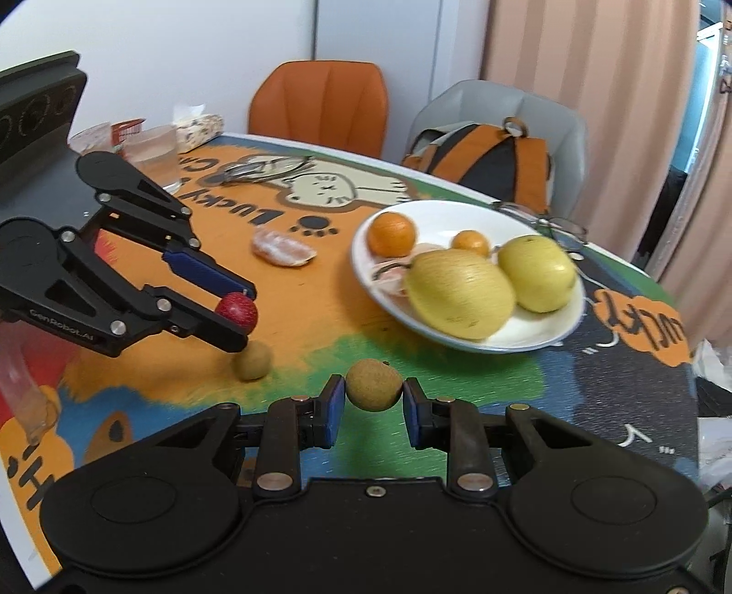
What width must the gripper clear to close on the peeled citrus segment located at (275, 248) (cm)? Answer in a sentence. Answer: The peeled citrus segment located at (275, 248) is roughly 2.9 centimeters across.
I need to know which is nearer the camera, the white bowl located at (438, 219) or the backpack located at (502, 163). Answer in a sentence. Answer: Of the white bowl located at (438, 219) and the backpack located at (502, 163), the camera is closer to the white bowl.
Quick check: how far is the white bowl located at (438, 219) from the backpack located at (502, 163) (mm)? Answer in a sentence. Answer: The straight-line distance between the white bowl located at (438, 219) and the backpack located at (502, 163) is 434 millimeters.
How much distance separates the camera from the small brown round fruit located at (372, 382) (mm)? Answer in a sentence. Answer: Looking through the camera, the small brown round fruit located at (372, 382) is about 138 millimeters away.
